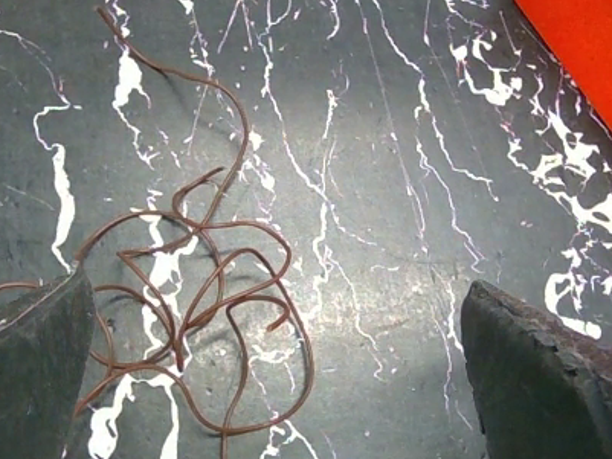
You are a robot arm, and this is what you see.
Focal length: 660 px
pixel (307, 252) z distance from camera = 30.4 cm
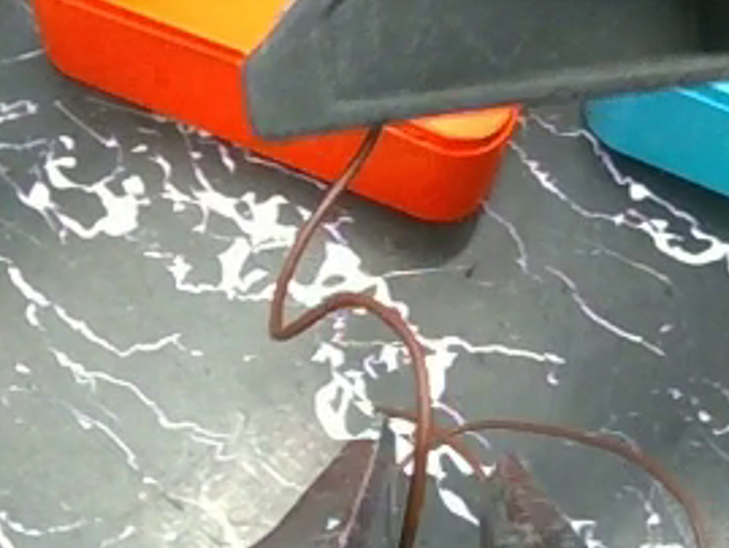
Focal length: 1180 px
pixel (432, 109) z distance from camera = 18.6 cm
